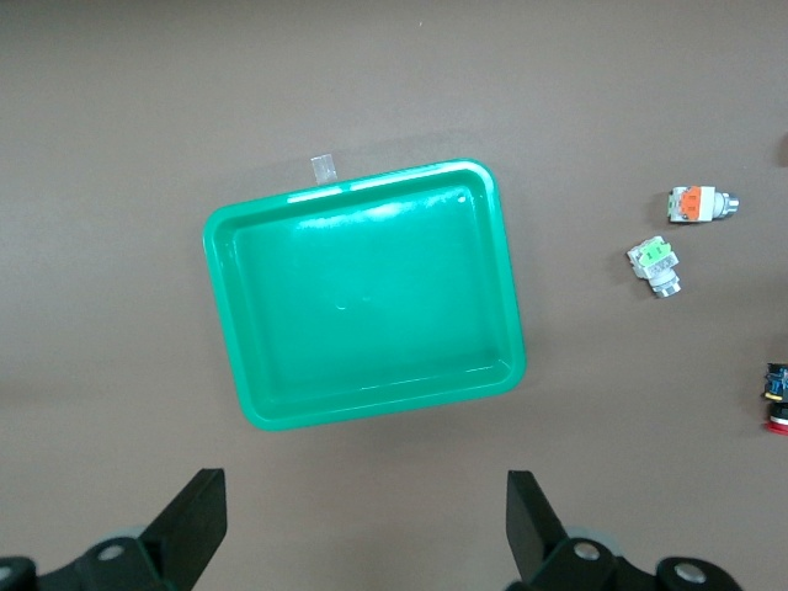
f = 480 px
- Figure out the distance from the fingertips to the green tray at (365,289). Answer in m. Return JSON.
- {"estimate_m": 0.405}
